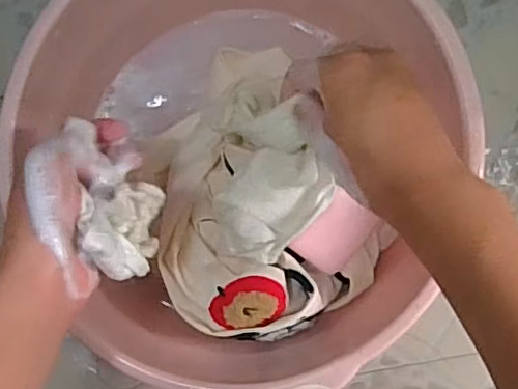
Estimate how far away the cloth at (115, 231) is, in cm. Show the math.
Edge pixels: (122, 181), (122, 281)
Actual size ~ 5.6 cm
Size in the image = 281 - 181 = 100 px
Focal length ~ 620 px
Depth = focal length * actual size / size in the image = 620 * 5.6 / 100 = 34.7 cm
